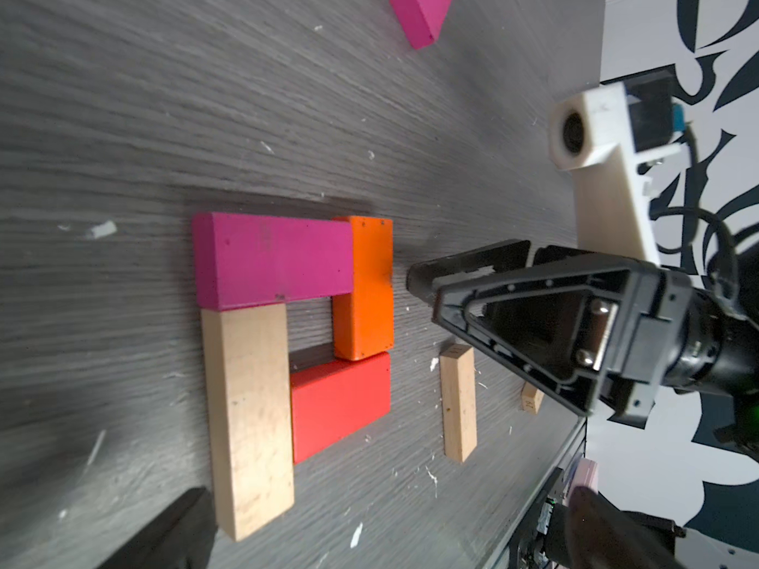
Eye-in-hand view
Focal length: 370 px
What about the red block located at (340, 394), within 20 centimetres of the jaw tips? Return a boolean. True
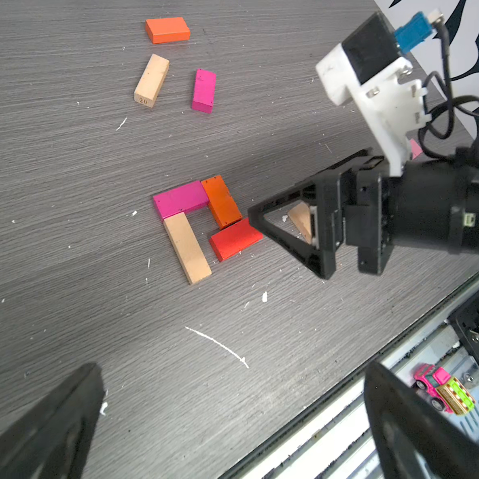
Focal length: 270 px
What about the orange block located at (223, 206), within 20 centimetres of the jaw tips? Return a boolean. False
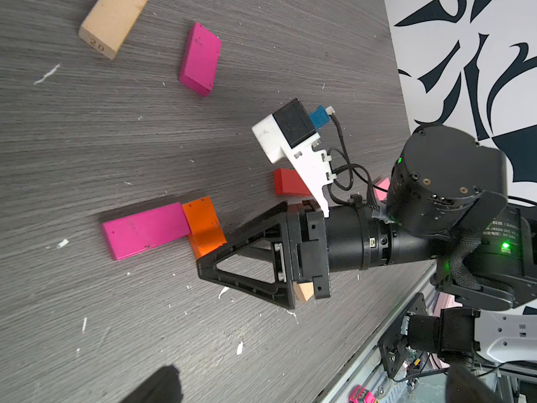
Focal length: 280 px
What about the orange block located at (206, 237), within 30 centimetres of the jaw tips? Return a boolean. True
